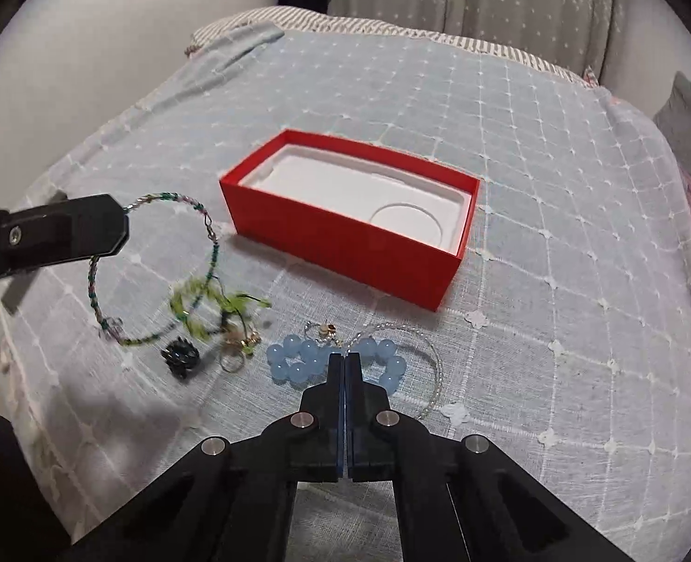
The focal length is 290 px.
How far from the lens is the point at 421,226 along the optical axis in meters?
0.18

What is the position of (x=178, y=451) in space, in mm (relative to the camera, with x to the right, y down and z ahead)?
(-91, 92, 115)

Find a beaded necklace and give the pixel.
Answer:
(215,253)

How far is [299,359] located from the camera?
15.6 cm

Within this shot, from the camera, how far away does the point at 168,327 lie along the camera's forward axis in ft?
0.53

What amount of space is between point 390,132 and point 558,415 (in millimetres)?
362

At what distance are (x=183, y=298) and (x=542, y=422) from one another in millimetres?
248

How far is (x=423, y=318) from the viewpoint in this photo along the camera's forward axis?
17.4cm

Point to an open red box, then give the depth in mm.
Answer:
(354,226), 146 mm

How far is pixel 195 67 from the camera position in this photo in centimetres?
59.8

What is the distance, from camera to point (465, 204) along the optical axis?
179mm

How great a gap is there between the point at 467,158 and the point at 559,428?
0.31 metres

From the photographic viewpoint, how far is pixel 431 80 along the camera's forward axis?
52.1 cm

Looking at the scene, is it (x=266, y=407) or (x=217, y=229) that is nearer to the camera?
(x=266, y=407)

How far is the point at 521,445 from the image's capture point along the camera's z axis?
0.391ft

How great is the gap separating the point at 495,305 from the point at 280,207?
0.511 ft

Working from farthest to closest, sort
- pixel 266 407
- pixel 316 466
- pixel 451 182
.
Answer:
pixel 451 182 → pixel 266 407 → pixel 316 466

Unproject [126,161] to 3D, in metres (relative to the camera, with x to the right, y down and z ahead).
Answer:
(-0.345, -0.193, 0.324)

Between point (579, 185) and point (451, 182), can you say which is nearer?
point (451, 182)

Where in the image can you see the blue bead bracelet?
[308, 361]
